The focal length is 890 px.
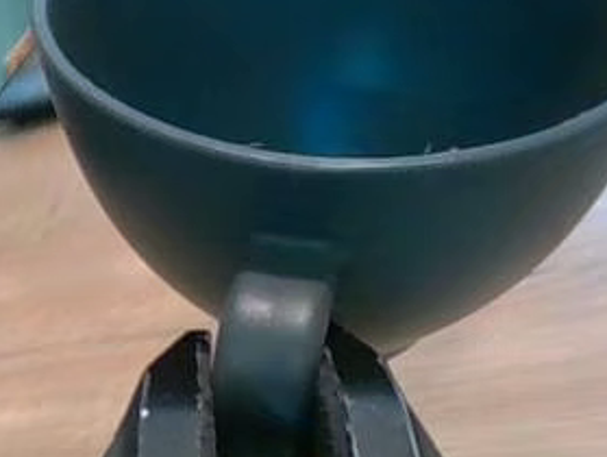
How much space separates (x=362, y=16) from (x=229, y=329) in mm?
95

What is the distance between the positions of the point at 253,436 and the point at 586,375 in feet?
0.583

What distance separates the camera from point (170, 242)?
0.368 feet

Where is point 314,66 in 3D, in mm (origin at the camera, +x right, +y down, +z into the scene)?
(2, -32, 175)

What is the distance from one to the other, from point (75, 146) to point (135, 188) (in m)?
0.017

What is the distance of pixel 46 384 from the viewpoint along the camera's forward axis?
1.007 feet

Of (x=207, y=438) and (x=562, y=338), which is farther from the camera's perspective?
(x=562, y=338)

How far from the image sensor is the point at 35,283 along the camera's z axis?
36.8 cm

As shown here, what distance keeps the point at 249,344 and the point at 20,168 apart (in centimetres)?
41.2

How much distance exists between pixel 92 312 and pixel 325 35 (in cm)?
19.9

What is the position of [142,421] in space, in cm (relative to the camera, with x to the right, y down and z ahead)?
(-1.5, 1.8, 8.3)

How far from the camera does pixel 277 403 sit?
0.090 meters

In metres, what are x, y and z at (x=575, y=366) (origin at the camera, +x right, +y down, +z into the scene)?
(0.073, 0.038, 0.252)

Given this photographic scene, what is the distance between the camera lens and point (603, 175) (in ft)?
0.364

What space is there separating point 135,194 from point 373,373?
0.122 feet

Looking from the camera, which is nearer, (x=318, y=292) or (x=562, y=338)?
(x=318, y=292)

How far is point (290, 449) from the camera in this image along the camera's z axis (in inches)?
3.63

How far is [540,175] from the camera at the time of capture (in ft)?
0.328

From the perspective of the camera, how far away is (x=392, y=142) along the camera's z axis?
180 mm

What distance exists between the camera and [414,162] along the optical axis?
9.2 centimetres
